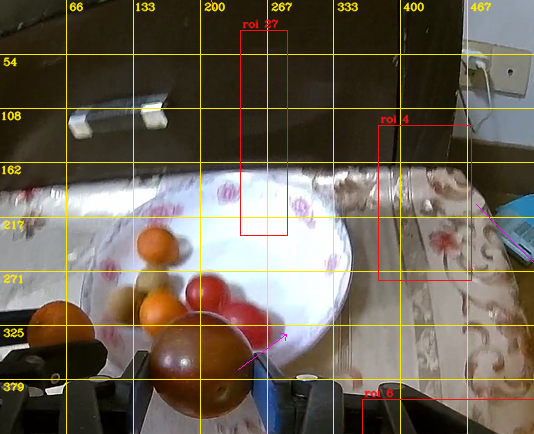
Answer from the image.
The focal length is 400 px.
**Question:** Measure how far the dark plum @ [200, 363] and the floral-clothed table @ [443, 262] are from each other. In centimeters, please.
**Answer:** 21.3 centimetres.

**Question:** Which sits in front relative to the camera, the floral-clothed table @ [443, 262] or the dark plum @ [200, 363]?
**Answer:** The dark plum.

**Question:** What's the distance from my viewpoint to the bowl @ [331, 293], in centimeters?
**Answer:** 23.1 centimetres.

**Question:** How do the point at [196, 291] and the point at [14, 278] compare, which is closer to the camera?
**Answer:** The point at [196, 291].

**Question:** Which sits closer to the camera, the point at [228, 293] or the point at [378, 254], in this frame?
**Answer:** The point at [228, 293].

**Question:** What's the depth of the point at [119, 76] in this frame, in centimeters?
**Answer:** 30.0 centimetres.

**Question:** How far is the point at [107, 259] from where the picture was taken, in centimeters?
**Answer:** 27.8 centimetres.

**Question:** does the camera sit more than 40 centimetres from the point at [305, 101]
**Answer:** No.

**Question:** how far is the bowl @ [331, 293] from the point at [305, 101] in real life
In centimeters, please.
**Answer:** 15.3 centimetres.

